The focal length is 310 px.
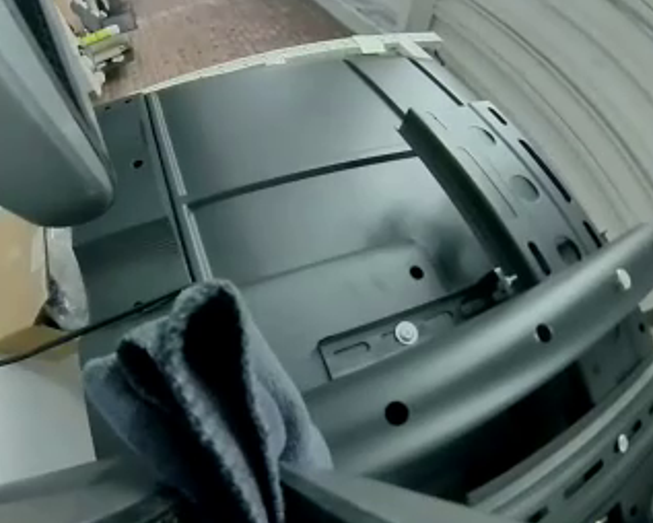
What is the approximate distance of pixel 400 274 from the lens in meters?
0.269

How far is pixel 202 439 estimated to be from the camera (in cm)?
6.4

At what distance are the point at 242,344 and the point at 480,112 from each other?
14.44 inches

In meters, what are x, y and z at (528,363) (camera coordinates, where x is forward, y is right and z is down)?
(0.143, 0.101, 0.045)

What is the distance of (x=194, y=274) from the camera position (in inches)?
10.28

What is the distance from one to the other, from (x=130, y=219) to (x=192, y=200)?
72mm

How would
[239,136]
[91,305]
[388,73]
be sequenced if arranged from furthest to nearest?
[388,73]
[239,136]
[91,305]

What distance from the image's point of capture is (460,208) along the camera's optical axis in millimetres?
278

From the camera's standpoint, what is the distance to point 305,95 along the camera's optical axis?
442mm

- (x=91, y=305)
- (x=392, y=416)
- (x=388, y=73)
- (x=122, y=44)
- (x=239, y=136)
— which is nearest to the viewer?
(x=392, y=416)

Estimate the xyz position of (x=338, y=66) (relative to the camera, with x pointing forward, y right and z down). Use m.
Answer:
(0.505, 0.033, -0.325)

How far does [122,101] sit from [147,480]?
0.463 m

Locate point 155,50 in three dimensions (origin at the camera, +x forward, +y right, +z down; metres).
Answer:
(2.004, -1.197, -1.705)

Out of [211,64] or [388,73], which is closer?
[388,73]

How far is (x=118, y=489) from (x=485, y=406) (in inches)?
5.86

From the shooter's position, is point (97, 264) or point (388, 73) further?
point (388, 73)

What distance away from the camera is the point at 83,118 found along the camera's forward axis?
0.240 feet

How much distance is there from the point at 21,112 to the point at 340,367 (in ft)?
0.710

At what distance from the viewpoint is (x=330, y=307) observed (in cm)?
24.1

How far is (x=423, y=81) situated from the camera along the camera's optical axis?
0.527 meters

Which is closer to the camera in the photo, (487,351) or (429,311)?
(487,351)

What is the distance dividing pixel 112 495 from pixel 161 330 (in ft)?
0.155

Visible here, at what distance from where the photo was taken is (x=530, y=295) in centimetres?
17.4
